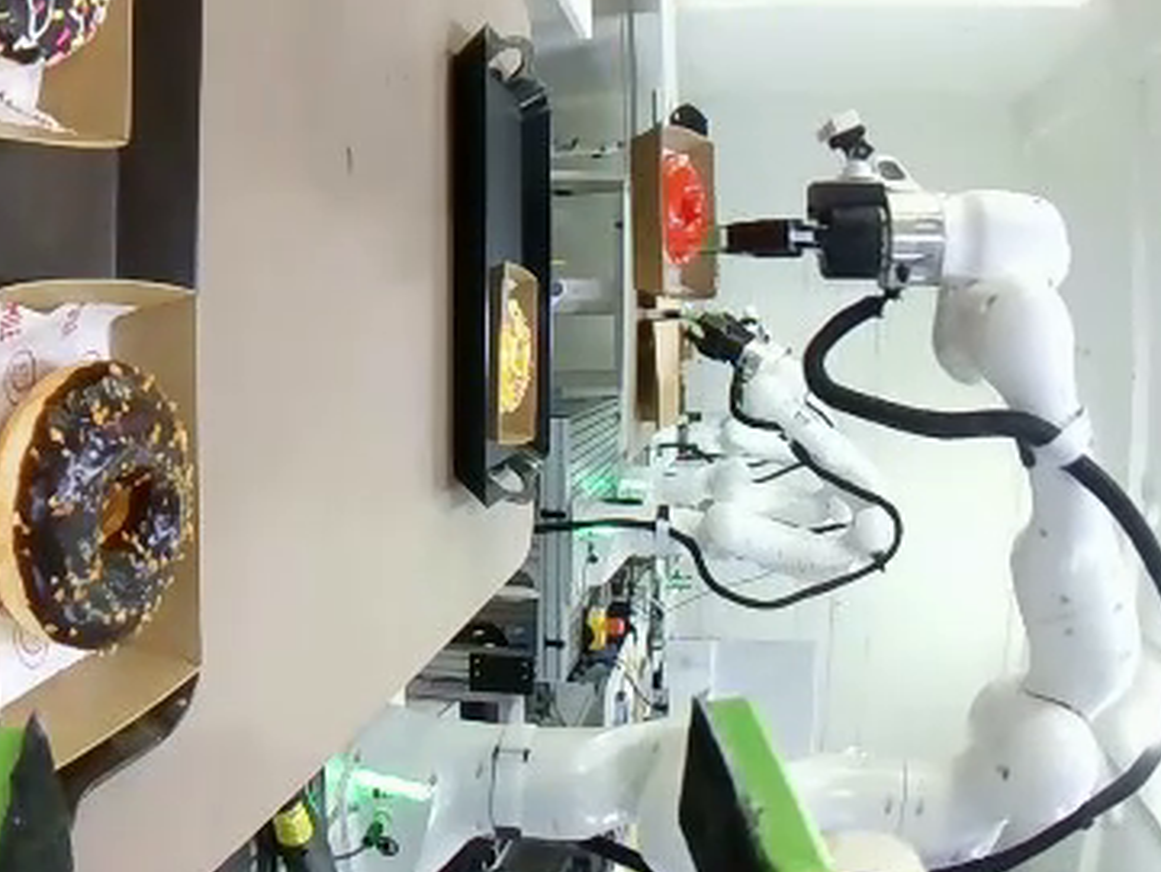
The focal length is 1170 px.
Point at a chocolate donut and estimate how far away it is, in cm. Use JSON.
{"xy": [94, 455], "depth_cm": 34.8}
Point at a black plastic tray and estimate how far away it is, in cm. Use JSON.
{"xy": [487, 210], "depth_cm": 98.1}
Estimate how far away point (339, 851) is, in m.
1.020
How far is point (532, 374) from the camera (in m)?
1.028
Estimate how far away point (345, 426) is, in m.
0.671
